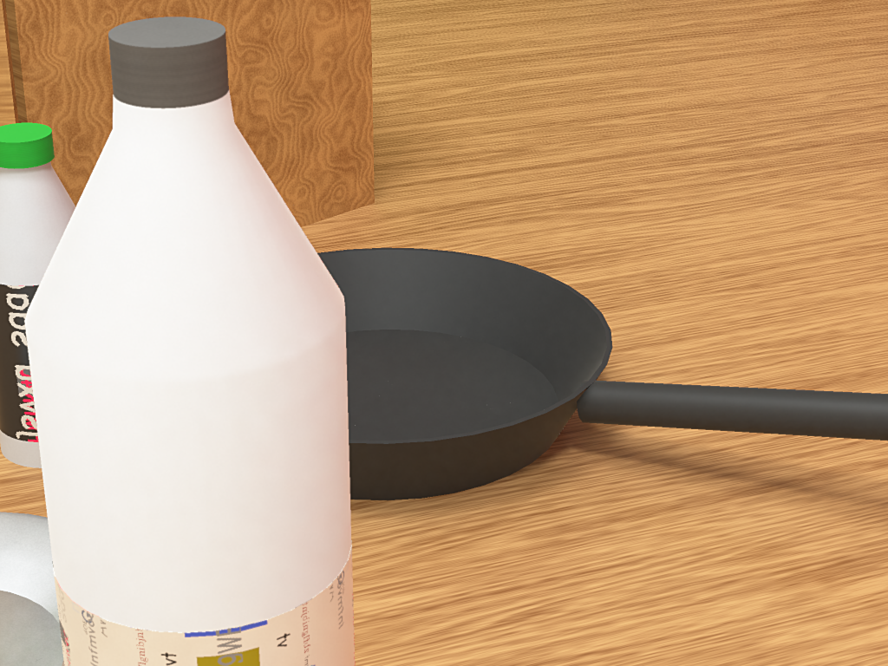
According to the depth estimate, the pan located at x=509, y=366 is 95 cm from the camera.
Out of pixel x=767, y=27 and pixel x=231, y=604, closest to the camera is pixel x=231, y=604.
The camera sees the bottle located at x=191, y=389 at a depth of 43 cm.
